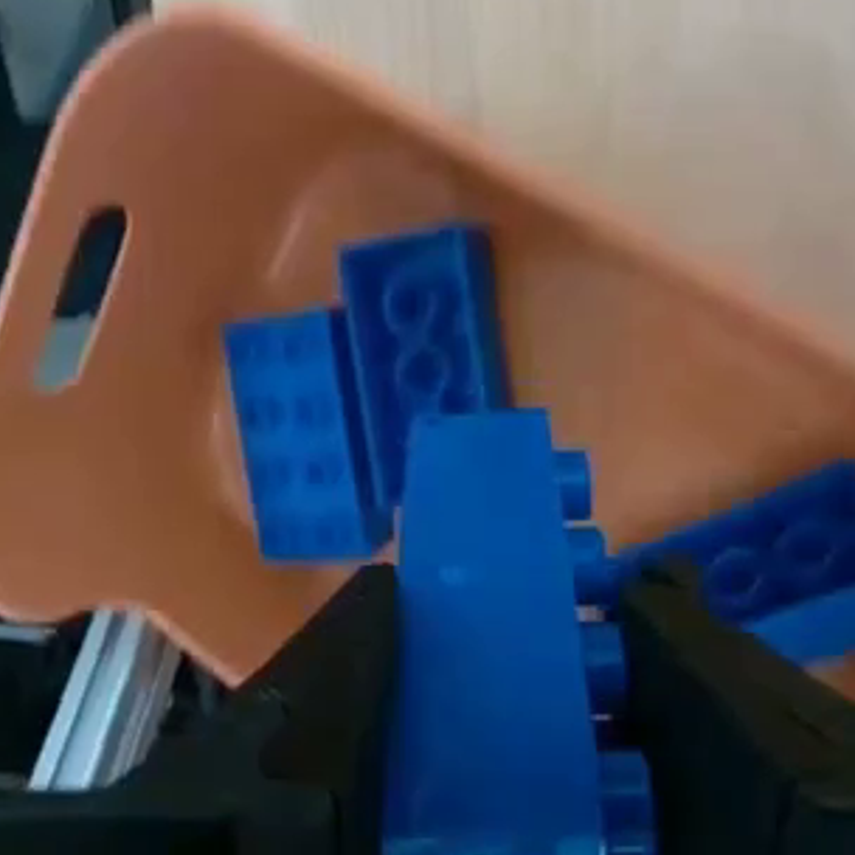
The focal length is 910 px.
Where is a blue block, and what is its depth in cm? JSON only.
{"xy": [322, 524], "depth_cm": 24.9}
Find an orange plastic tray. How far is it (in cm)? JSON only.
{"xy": [265, 161], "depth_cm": 22.4}
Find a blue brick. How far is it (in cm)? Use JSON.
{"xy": [808, 580], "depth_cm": 18.2}
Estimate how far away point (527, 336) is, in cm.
23.0
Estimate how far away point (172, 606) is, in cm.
24.0
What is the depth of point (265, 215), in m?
0.240
